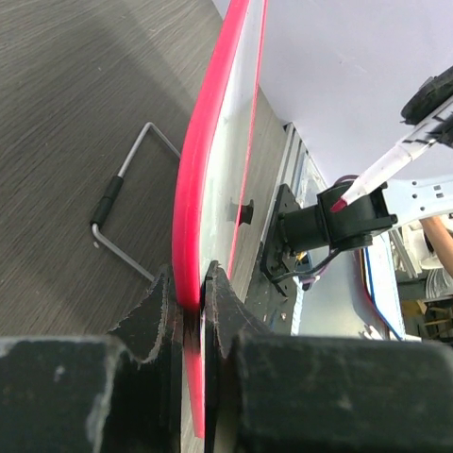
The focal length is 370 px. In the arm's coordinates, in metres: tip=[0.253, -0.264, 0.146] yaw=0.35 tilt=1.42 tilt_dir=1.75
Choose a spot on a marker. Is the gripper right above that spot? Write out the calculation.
Marker: at (419, 141)
Spot straight below the gripper: (28, 322)
Offset right in the image ≈ 0.034 m
Offset up in the image ≈ 0.043 m
Image right, in the arm's axes = (cos(yaw), sin(yaw)) = (cos(0.35), sin(0.35)) = (0.939, 0.343)
Image up, in the arm's axes = (-sin(yaw), cos(yaw)) = (-0.343, 0.939)
Move = offset right × image right + offset up × image up = 0.034 × (0.939, 0.343) + 0.043 × (-0.343, 0.939) = (0.017, 0.052) m
Target = tip + move = (0.253, -0.264) + (0.017, 0.052) = (0.270, -0.212) m
Distance to move = √(0.017² + 0.052²) = 0.055 m
Lined up (within 0.02 m)? 0.055 ≥ 0.02, so no
